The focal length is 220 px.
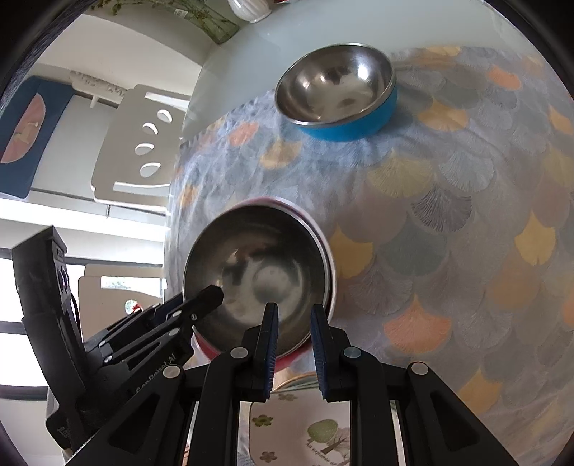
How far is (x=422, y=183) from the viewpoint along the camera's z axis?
15.6cm

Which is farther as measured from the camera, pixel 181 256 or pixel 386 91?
pixel 181 256

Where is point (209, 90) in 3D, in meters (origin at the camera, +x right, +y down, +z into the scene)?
(-0.177, -0.366, 0.372)

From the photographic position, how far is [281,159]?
0.238 m

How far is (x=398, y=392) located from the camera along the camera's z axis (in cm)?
6.0

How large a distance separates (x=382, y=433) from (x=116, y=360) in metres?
0.139

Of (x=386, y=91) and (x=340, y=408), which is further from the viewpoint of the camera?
(x=340, y=408)

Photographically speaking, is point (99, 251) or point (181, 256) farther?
point (99, 251)

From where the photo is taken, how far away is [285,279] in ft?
0.539

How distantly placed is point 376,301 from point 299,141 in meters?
0.188

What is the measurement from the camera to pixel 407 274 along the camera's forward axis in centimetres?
15.9

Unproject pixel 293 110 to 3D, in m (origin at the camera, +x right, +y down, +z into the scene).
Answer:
(0.005, -0.134, 0.176)

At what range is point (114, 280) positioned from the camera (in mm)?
362

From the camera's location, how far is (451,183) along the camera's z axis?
0.466 ft

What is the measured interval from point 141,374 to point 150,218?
99.1 centimetres

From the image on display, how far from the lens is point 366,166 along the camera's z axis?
0.605 feet

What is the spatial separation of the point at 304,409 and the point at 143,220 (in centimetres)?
98.9
